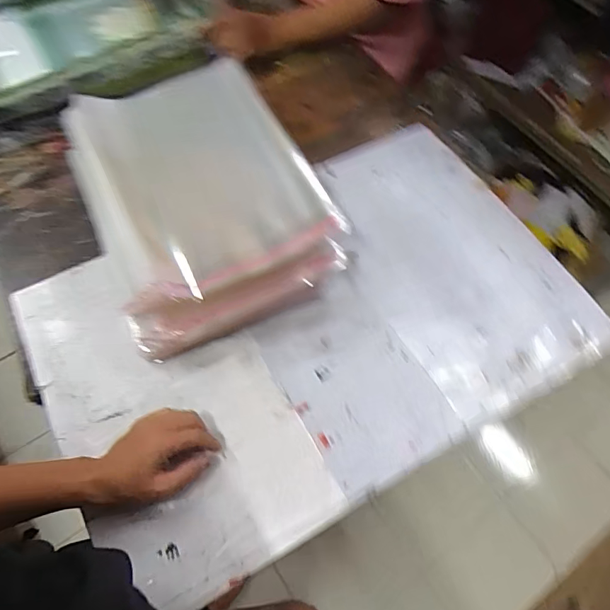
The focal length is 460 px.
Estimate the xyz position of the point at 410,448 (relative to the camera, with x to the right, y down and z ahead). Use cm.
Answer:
(12.4, 16.7, 53.2)

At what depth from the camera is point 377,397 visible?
0.56 meters

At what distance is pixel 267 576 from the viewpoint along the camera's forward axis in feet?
3.89

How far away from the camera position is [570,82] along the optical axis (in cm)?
148.6

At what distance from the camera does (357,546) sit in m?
1.21

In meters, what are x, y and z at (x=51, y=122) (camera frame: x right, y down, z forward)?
(-0.466, -0.336, 0.837)

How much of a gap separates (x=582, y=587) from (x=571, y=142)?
4.205ft

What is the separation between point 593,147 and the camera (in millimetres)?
1342

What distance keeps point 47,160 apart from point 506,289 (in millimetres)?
788

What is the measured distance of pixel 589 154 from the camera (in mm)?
1380

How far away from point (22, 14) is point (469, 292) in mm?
1130

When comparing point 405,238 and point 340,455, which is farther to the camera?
point 405,238

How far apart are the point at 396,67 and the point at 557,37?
0.63 meters

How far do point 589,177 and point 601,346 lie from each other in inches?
42.24

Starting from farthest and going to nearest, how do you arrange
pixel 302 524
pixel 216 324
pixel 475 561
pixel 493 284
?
1. pixel 475 561
2. pixel 493 284
3. pixel 216 324
4. pixel 302 524

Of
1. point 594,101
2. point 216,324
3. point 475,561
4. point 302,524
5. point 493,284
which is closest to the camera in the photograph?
point 302,524

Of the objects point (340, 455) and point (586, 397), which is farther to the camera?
point (586, 397)

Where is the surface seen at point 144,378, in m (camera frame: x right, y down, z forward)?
(-0.205, 0.093, 0.579)

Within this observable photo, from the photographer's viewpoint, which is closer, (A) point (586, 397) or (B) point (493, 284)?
(B) point (493, 284)

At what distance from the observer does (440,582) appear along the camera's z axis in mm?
1155

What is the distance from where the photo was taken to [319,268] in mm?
603

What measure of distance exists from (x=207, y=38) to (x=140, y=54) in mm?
133

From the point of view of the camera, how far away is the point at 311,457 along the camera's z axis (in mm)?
532
